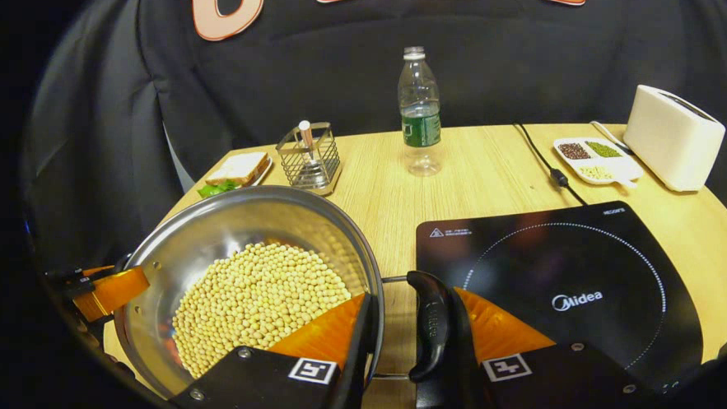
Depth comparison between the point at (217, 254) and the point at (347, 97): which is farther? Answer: The point at (347, 97)
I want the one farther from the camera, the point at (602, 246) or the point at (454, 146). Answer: The point at (454, 146)
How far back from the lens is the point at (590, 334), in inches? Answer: Approximately 4.9 inches
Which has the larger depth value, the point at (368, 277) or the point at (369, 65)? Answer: The point at (369, 65)
